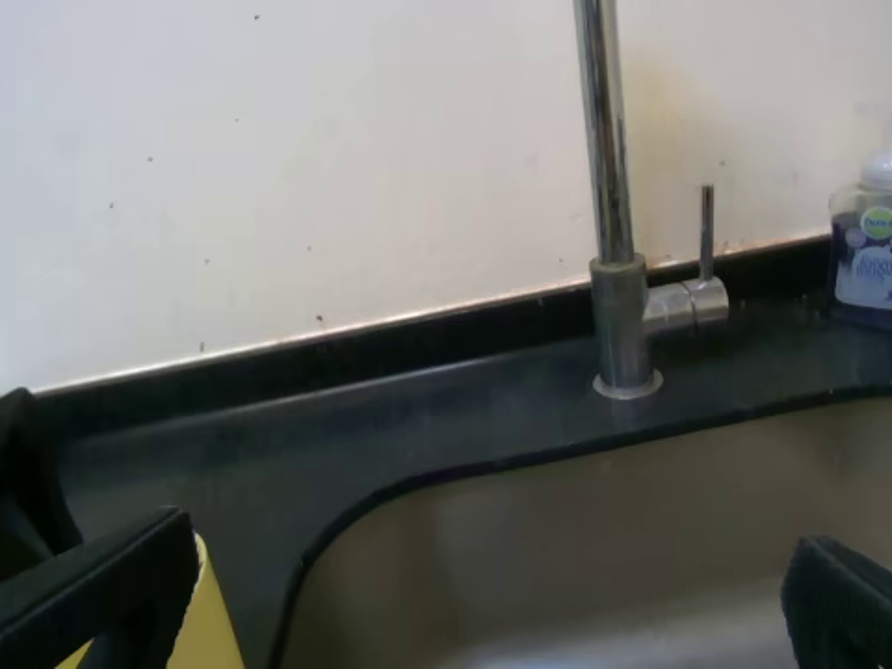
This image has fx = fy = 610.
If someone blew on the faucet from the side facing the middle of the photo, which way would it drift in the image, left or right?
right

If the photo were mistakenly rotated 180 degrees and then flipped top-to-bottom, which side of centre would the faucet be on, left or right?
left

